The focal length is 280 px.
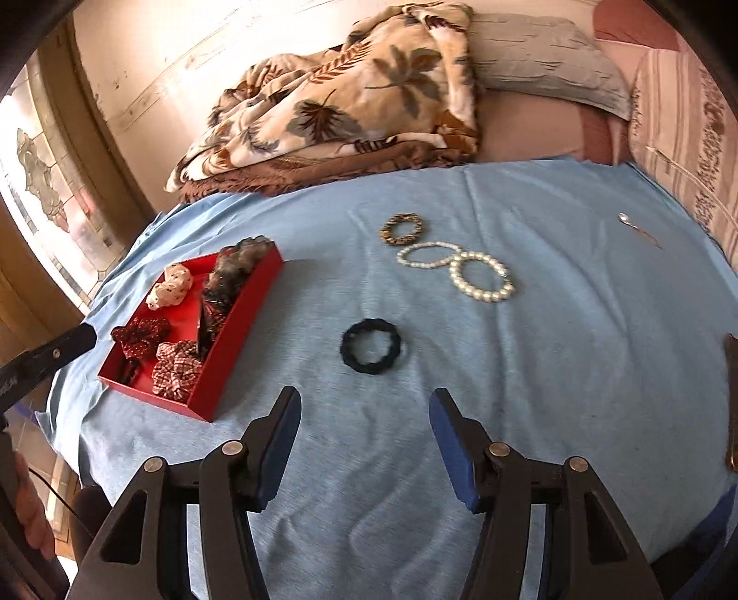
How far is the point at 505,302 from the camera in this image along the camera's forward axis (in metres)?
0.24

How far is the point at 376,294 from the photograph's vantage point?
0.29 meters

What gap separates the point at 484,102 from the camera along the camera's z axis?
0.39m

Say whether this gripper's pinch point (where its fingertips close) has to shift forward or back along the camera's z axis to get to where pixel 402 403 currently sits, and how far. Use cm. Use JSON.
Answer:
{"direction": "forward", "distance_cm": 7.4}

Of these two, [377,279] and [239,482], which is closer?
[239,482]

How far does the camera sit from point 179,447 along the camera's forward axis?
210 millimetres

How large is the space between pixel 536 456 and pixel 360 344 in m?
0.17

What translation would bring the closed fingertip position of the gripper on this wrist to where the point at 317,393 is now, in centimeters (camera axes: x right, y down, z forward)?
(-4.0, 2.5, 9.6)

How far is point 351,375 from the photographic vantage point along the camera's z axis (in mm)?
230

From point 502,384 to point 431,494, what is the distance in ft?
0.31

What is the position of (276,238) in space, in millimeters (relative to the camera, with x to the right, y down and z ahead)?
(-139, -127, 422)

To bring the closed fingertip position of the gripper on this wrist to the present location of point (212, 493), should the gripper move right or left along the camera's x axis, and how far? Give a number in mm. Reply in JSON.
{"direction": "left", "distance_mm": 39}

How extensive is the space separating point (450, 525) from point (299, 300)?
26.2 cm

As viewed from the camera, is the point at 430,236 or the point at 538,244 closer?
the point at 538,244

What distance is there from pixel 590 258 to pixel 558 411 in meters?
0.19

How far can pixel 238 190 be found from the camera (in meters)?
0.58

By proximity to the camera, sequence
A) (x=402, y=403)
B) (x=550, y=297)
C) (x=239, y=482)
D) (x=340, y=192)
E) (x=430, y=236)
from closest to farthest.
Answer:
(x=239, y=482)
(x=402, y=403)
(x=550, y=297)
(x=430, y=236)
(x=340, y=192)

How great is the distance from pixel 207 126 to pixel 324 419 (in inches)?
36.88

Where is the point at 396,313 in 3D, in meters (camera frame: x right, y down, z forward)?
(0.030, -0.004, 0.264)

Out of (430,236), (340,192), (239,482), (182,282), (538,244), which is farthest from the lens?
(340,192)

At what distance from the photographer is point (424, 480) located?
16.0 cm

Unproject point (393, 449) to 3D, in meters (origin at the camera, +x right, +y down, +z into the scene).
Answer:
(0.020, 0.090, 0.180)

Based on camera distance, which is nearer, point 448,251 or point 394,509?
point 394,509

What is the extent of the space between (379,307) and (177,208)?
74.7 centimetres

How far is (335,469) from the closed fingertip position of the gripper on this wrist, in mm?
87

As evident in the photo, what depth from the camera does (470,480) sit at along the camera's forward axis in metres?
0.07

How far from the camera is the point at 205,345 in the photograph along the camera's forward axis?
0.820 feet
